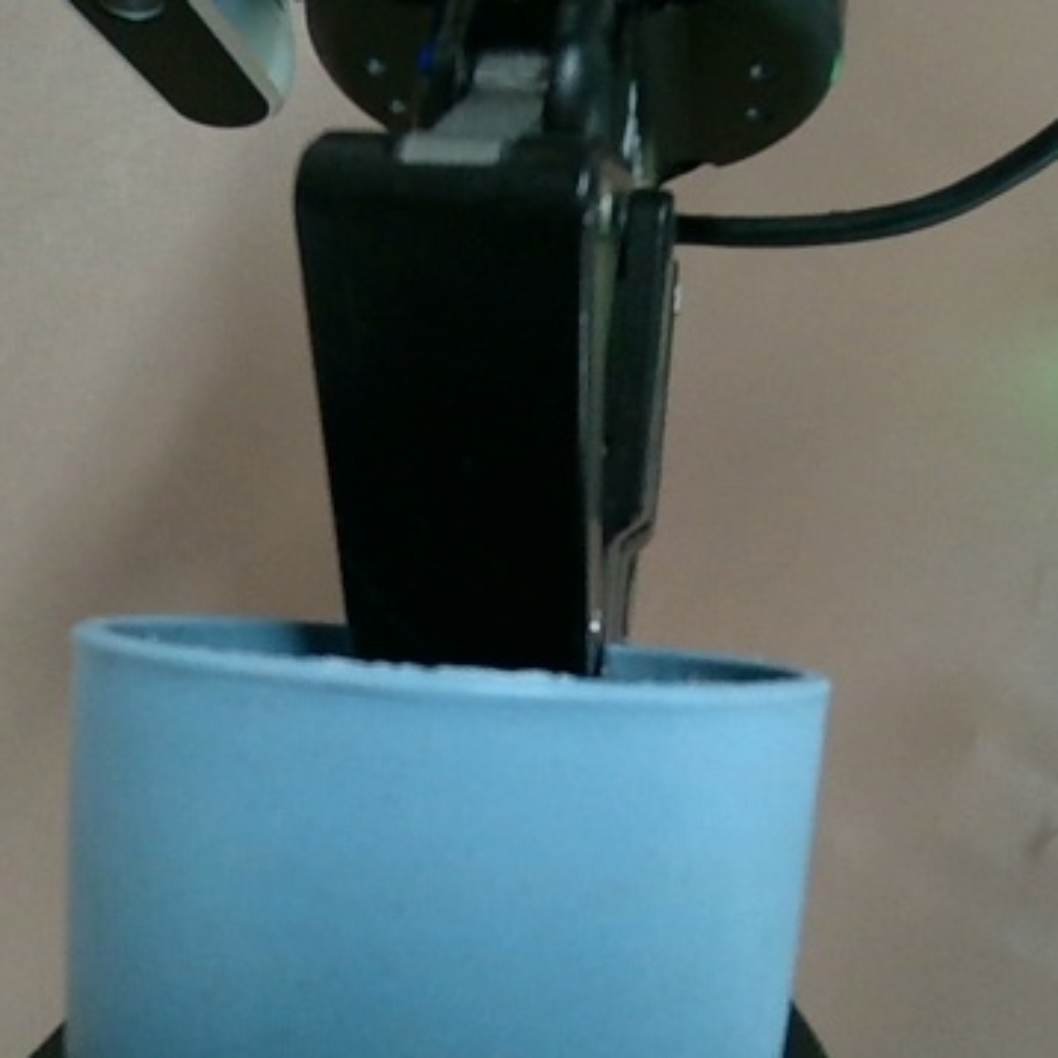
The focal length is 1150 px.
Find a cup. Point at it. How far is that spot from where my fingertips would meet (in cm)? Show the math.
Where the fingertips would meet: at (445, 1034), depth ~ 16.4 cm
Cup: at (432, 941), depth ~ 9.2 cm
Ahead = object depth - fingertip depth = 9.2 - 16.4 = -7.2 cm
Right of the fingertips ~ 0.4 cm
Down from the fingertips ~ -3.5 cm
Distance = sqrt(ahead**2 + right**2 + down**2) = sqrt((-7.2)**2 + 0.4**2 + (-3.5)**2) = 8.0 cm
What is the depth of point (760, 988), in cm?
10.8
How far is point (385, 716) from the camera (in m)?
0.090
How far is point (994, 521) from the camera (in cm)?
63.3
